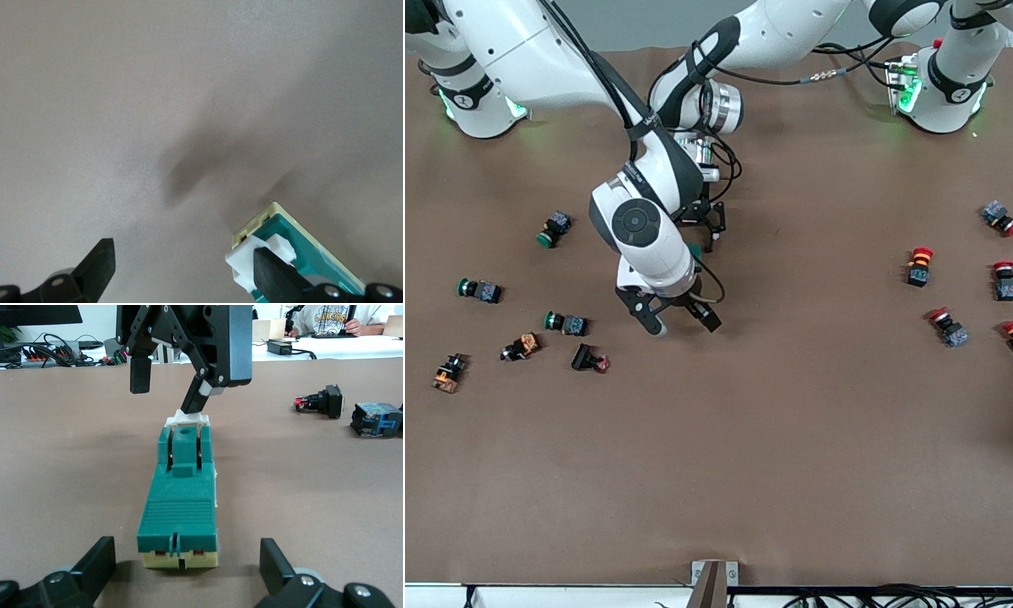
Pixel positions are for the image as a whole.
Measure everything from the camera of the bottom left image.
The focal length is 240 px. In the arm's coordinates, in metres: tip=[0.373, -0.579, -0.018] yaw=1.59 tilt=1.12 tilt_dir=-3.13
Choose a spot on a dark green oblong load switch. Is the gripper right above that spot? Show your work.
Dark green oblong load switch: at (178, 506)
Spot straight below the gripper: (187, 551)
Error right in the image ≈ -0.003 m
Error up in the image ≈ 0.001 m
Image right, in the arm's axes = (cos(yaw), sin(yaw)) = (cos(1.59), sin(1.59)) = (-0.019, 1.000)
Image up, in the arm's axes = (-sin(yaw), cos(yaw)) = (-1.000, -0.019)
Move = error right × image right + error up × image up = -0.003 × (-0.019, 1.000) + 0.001 × (-1.000, -0.019) = (-0.001, -0.003) m
Goal = tip + move = (0.373, -0.579) + (-0.001, -0.003) = (0.372, -0.582) m
Distance to move = √((-0.001)² + (-0.003)²) = 0.003 m
Lined up (within 0.02 m)? 0.003 < 0.02, so yes
